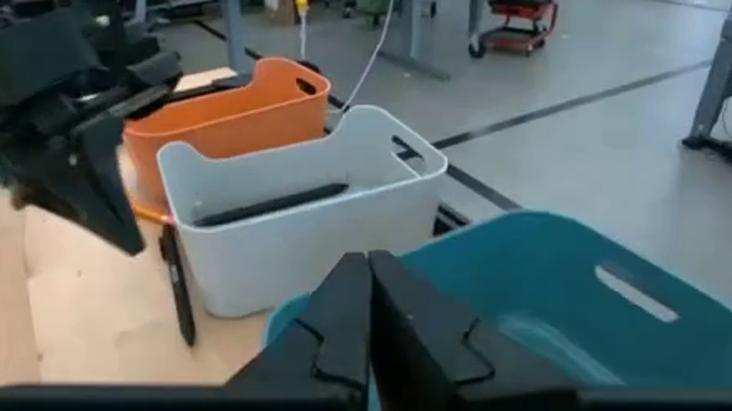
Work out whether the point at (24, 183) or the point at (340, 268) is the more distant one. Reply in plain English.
Of the point at (24, 183) and the point at (340, 268), the one sitting further away is the point at (24, 183).
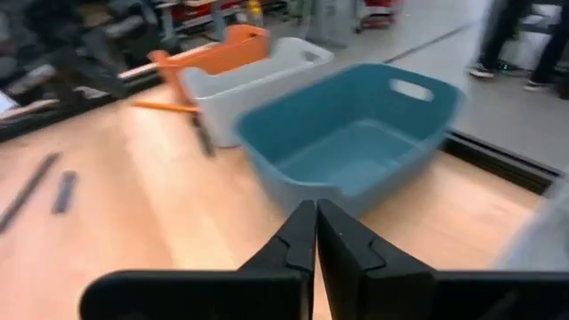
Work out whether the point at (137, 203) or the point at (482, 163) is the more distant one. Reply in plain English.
Of the point at (137, 203) and the point at (482, 163), the one sitting further away is the point at (137, 203).
